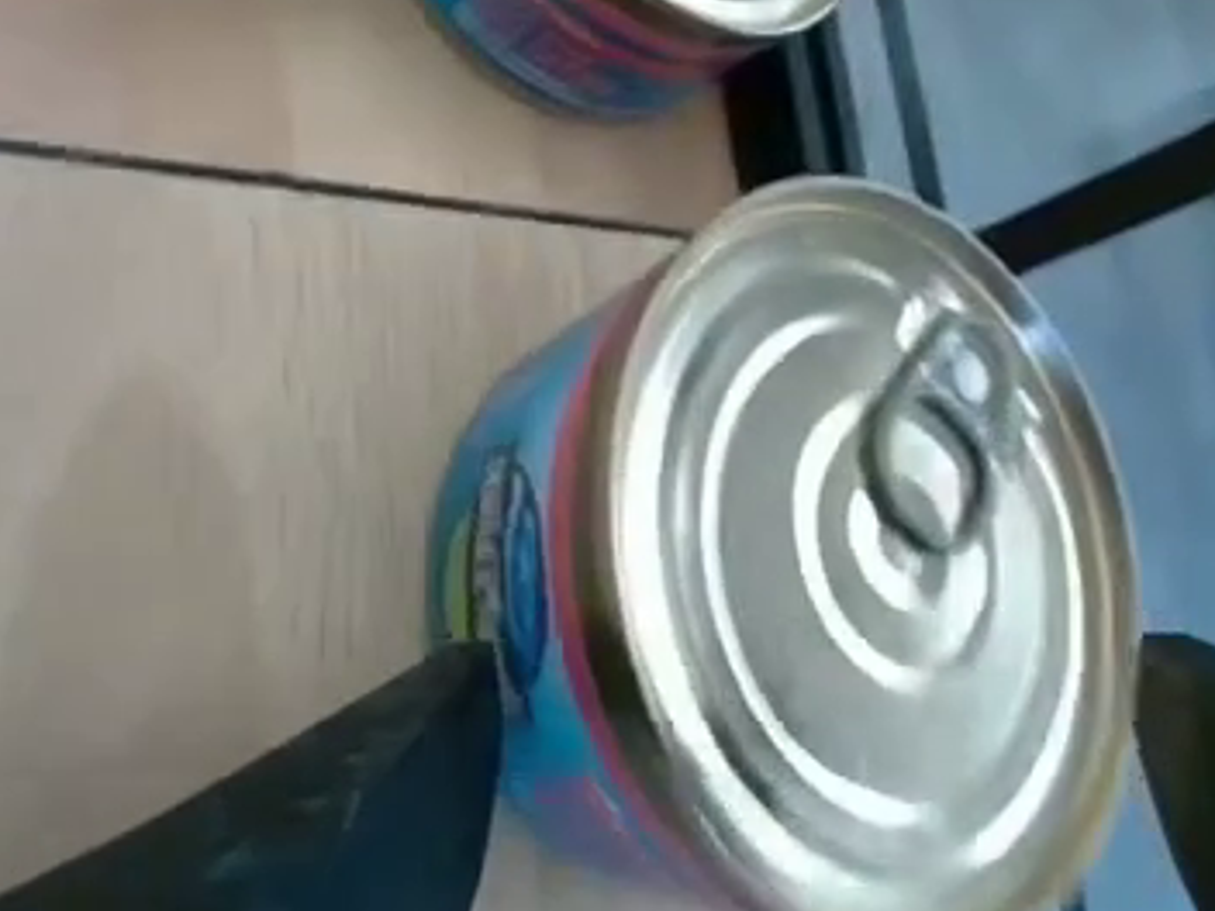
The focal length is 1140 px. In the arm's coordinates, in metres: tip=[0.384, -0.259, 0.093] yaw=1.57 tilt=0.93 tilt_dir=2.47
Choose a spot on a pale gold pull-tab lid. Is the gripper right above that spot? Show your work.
Pale gold pull-tab lid: at (892, 533)
Going straight down, the gripper lands at: (808, 707)
Gap right in the image ≈ 0.011 m
Gap up in the image ≈ 0.019 m
Image right, in the arm's axes = (cos(yaw), sin(yaw)) = (cos(1.57), sin(1.57)) = (0.001, 1.000)
Image up, in the arm's axes = (-sin(yaw), cos(yaw)) = (-1.000, 0.001)
Move = gap right × image right + gap up × image up = 0.011 × (0.001, 1.000) + 0.019 × (-1.000, 0.001) = (-0.019, 0.011) m
New position = tip + move = (0.384, -0.259) + (-0.019, 0.011) = (0.365, -0.248) m
Length of the move = √((-0.019)² + 0.011²) = 0.022 m
Lined up (within 0.02 m)? 0.022 ≥ 0.02, so no
